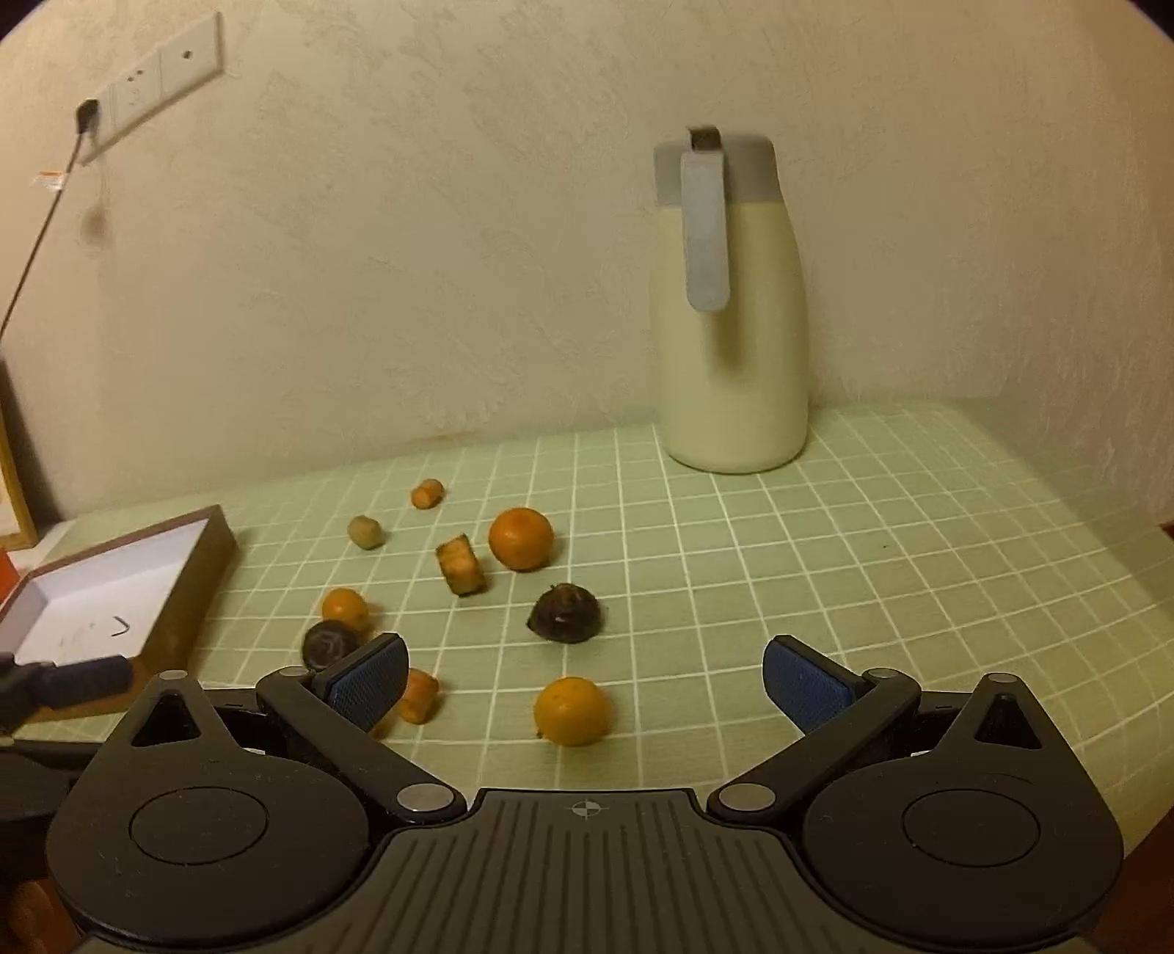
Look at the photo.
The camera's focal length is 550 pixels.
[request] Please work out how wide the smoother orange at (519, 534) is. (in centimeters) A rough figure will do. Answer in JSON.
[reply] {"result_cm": 4}
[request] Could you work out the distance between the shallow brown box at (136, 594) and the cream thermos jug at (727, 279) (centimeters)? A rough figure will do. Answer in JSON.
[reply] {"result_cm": 58}
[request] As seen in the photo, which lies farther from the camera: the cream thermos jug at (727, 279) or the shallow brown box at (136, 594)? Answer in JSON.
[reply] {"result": "shallow brown box"}
